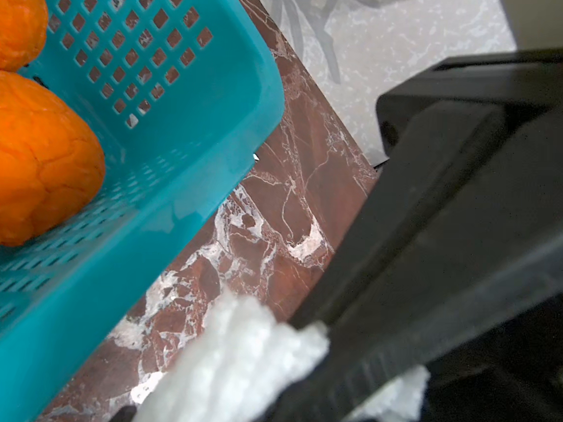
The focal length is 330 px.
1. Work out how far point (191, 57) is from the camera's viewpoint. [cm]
18.1
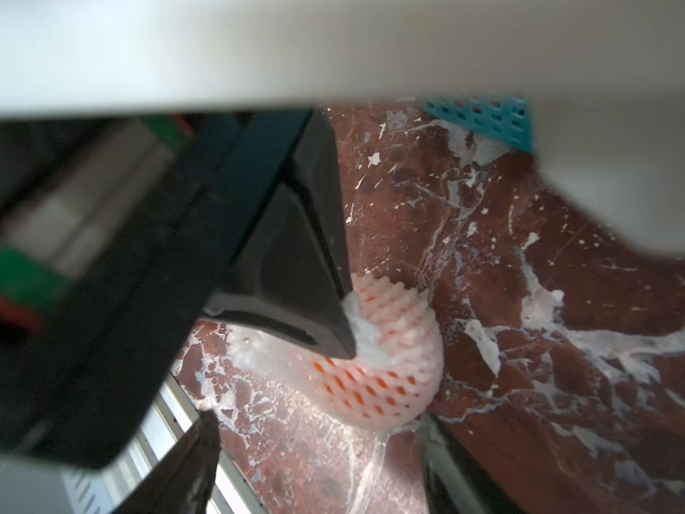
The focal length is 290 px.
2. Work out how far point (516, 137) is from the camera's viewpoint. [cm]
16.8
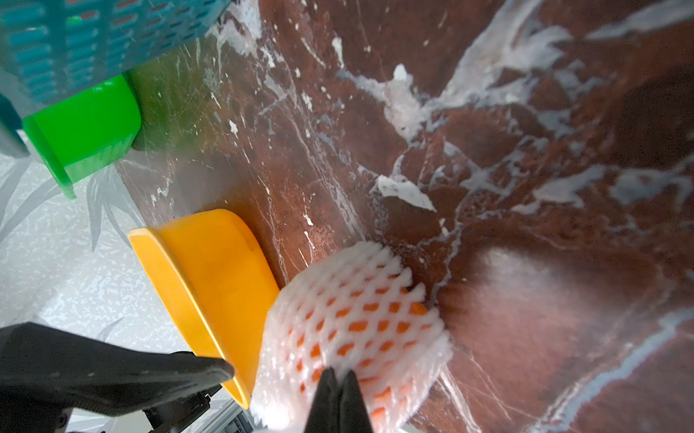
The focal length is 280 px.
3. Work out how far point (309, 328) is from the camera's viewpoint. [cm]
10.9
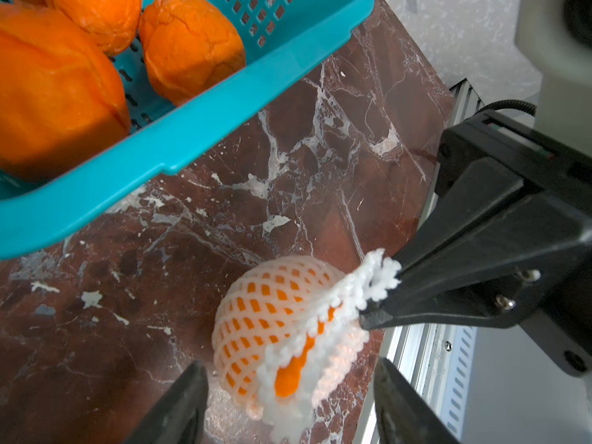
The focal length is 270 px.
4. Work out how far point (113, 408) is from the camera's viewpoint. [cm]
14.5
